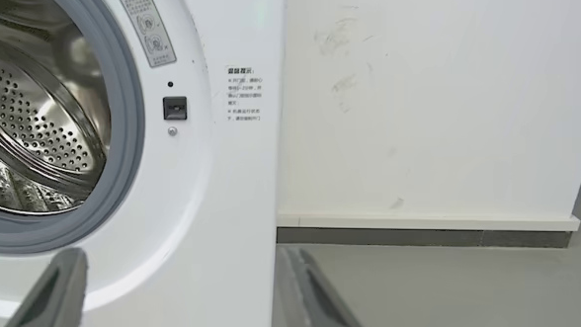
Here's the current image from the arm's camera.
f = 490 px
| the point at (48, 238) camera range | 50.2 cm |
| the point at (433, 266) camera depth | 112.9 cm |
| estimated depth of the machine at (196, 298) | 52.1 cm |
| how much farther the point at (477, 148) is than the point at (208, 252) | 62.4 cm |
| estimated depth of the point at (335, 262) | 111.6 cm |
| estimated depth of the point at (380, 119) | 108.5 cm |
